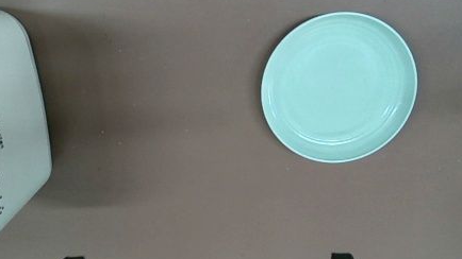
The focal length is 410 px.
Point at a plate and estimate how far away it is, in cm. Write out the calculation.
Pixel: (339, 78)
Edges: (262, 87), (416, 87)
Size in the image = 416 - 262 = 154 px
Real size ≈ 20.0 cm
Distance = focal length · real size / size in the image = 410 · 20.0 / 154 = 53.2 cm
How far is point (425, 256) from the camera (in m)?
0.63
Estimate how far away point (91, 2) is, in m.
0.51
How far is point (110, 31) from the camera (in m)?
0.53
